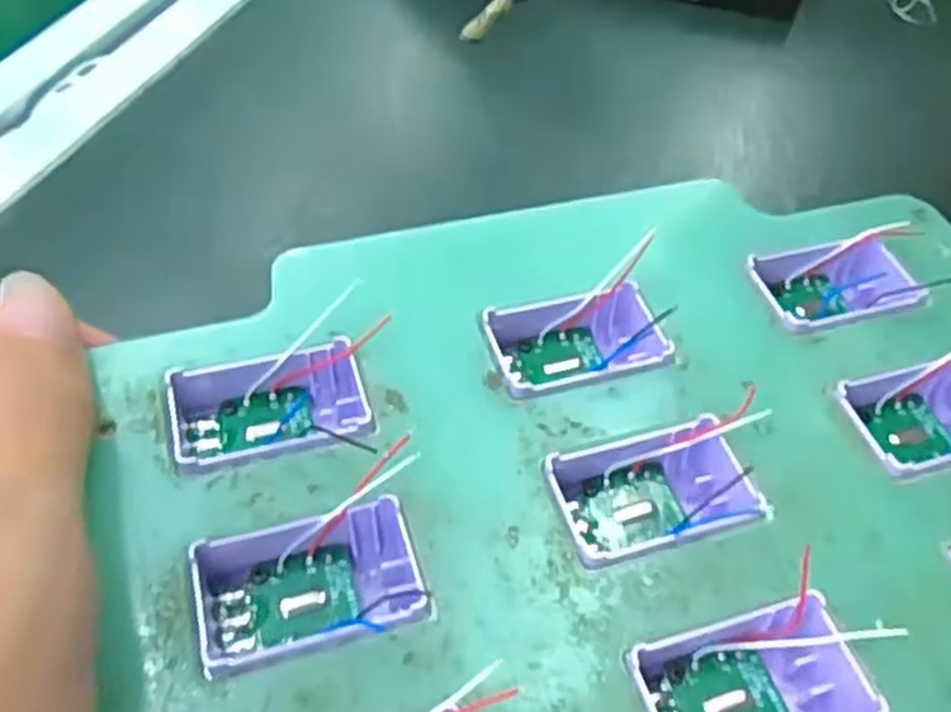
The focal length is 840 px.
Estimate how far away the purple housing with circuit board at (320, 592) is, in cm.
12.4
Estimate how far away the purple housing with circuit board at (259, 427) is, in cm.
14.2
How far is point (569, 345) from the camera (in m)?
0.151
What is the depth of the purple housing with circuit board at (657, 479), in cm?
13.7
